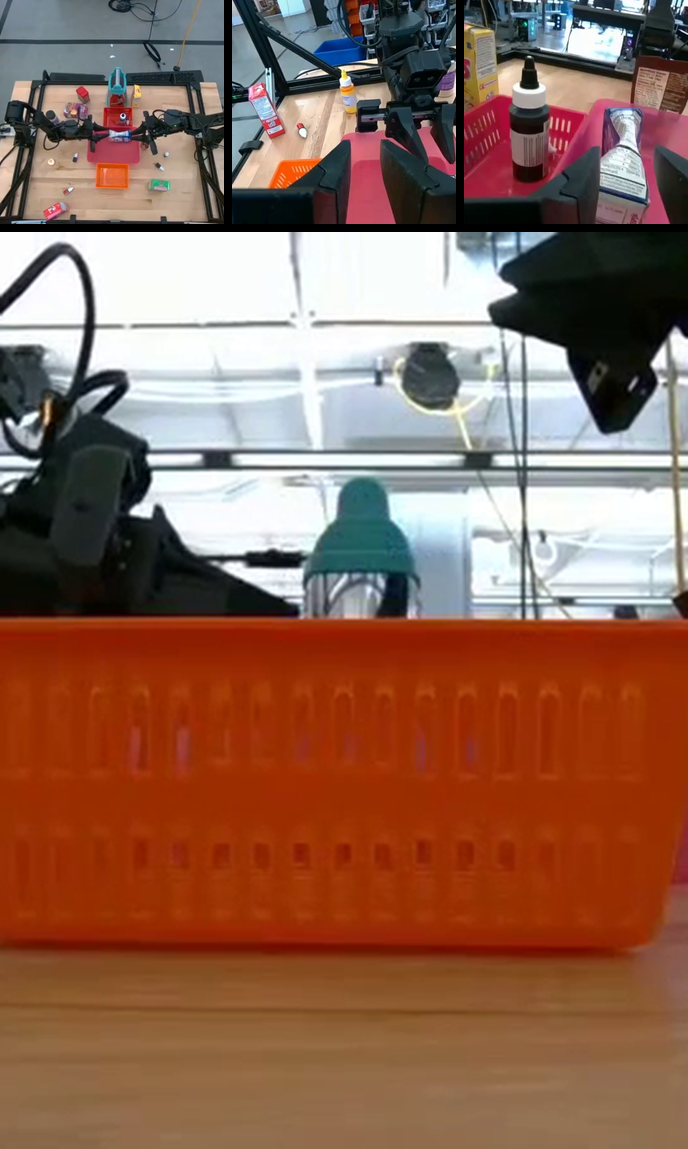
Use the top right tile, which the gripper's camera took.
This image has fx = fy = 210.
side shift to align with the blue-white carton at (620, 162) (millimetres; use signs: + is left):
1
wrist image vertical delta from the gripper's centerline to the blue-white carton at (620, 162) (millimetres; count down as positive):
20
forward distance from the jaw tips along the gripper's pointing direction to the blue-white carton at (620, 162) (millimetres):
22
